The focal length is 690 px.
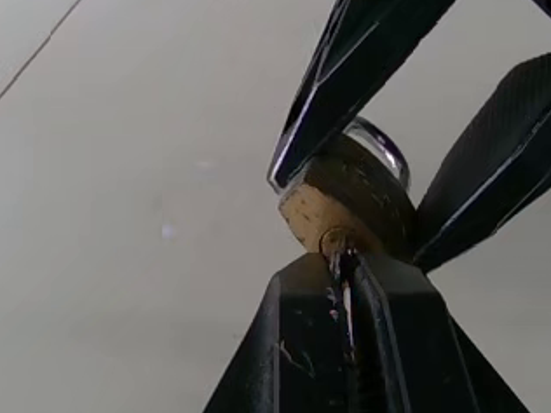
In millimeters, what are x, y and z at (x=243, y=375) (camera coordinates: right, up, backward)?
(-3, -17, -70)

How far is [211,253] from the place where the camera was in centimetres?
21.7

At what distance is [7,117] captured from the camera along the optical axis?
287mm

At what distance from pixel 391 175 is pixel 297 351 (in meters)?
0.050

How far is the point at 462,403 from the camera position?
0.205ft

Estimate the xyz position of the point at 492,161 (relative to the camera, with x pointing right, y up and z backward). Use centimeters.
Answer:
(3.4, 0.7, -10.8)

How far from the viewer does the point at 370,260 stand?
0.291 ft

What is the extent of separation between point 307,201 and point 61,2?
0.295 metres

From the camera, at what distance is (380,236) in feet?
0.339

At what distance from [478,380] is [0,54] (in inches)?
12.25

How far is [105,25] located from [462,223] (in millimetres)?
268

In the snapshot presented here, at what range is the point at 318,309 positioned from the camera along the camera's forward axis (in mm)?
75

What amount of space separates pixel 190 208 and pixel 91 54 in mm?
120

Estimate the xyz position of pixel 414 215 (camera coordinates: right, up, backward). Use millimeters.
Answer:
(22, -1, -112)

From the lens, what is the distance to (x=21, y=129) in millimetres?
280

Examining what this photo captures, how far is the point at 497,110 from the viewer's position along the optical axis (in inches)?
4.60

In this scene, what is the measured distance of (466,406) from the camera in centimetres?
6.2
